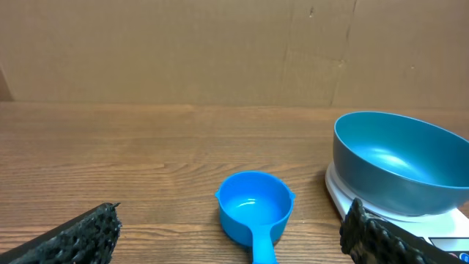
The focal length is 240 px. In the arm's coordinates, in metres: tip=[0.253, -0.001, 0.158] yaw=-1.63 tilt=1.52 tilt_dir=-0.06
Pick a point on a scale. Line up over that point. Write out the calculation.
Scale: pixel (442, 229)
Going straight down, the gripper lands: below the picture
Error right in the picture ≈ 0.253 m
Error up in the picture ≈ 0.122 m
Picture right, in the arm's axes = (cos(yaw), sin(yaw)) = (cos(-1.63), sin(-1.63)) = (-0.059, -0.998)
Picture up, in the arm's axes = (-sin(yaw), cos(yaw)) = (0.998, -0.059)
Move = error right * picture right + error up * picture up = 0.253 * (-0.059, -0.998) + 0.122 * (0.998, -0.059) = (0.107, -0.260) m
Target = tip + move = (0.253, -0.001) + (0.107, -0.260) = (0.360, -0.261) m
Distance to move = sqrt(0.107^2 + (-0.260)^2) = 0.281 m
Lined up already (within 0.02 m)? 0.281 >= 0.02, so no
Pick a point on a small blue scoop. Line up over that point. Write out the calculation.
Small blue scoop: pixel (256, 197)
Going straight down, the gripper lands: below the picture
Error right in the picture ≈ 0.039 m
Error up in the picture ≈ 0.171 m
Picture right, in the arm's axes = (cos(yaw), sin(yaw)) = (cos(-1.63), sin(-1.63)) = (-0.059, -0.998)
Picture up, in the arm's axes = (-sin(yaw), cos(yaw)) = (0.998, -0.059)
Move = error right * picture right + error up * picture up = 0.039 * (-0.059, -0.998) + 0.171 * (0.998, -0.059) = (0.168, -0.049) m
Target = tip + move = (0.253, -0.001) + (0.168, -0.049) = (0.421, -0.050) m
Distance to move = sqrt(0.168^2 + (-0.049)^2) = 0.175 m
Lined up already (within 0.02 m)? 0.175 >= 0.02, so no
